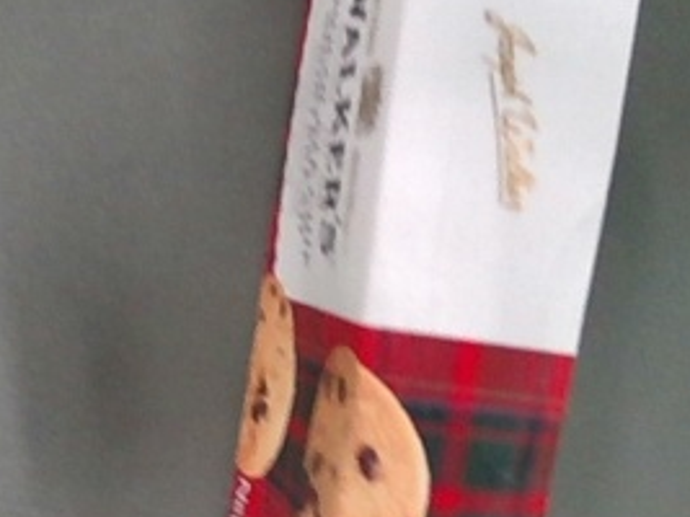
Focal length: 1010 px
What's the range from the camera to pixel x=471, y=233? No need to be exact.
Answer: Approx. 6 inches.
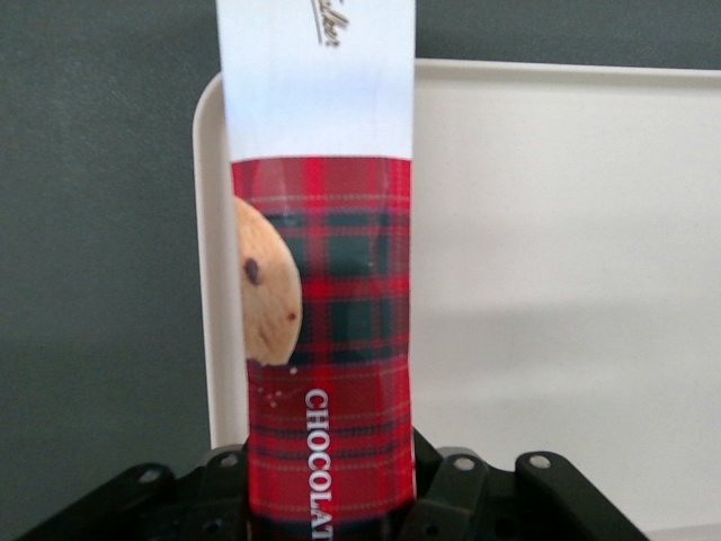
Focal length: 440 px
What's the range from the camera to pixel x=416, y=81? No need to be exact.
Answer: Approx. 8 inches.
